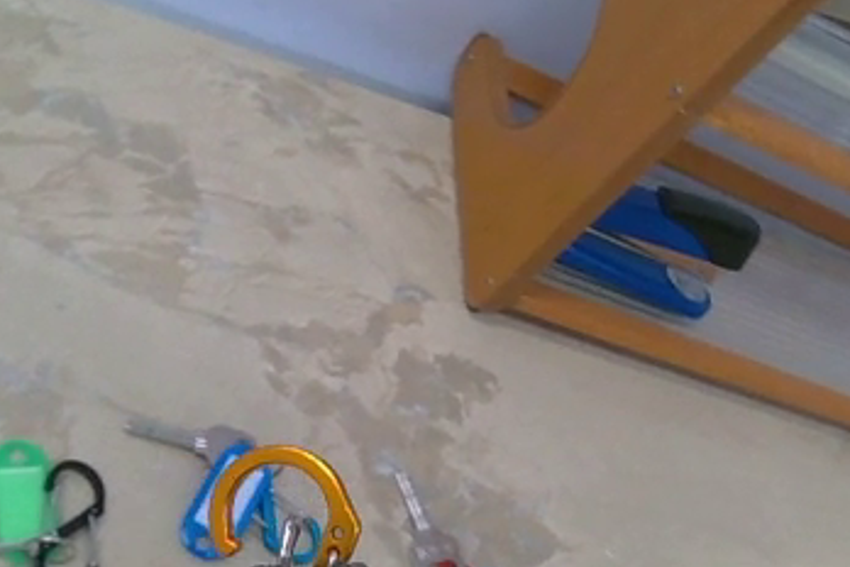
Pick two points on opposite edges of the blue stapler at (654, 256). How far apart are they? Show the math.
Actual size ≈ 6.3 cm
Opposite edges: (639, 299), (679, 191)
Size in the image = √((679 − 639)² + (299 − 191)²) = 115 px
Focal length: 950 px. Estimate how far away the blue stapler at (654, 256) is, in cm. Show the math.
Distance from the camera = focal length × actual size / size in the image = 950 × 6.3 / 115 = 52.0 cm
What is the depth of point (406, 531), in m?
0.41
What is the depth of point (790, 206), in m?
0.65
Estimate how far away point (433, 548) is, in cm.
40.8
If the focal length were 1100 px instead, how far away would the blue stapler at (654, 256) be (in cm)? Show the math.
Distance from the camera = focal length × actual size / size in the image = 1100 × 6.3 / 115 = 60.3 cm
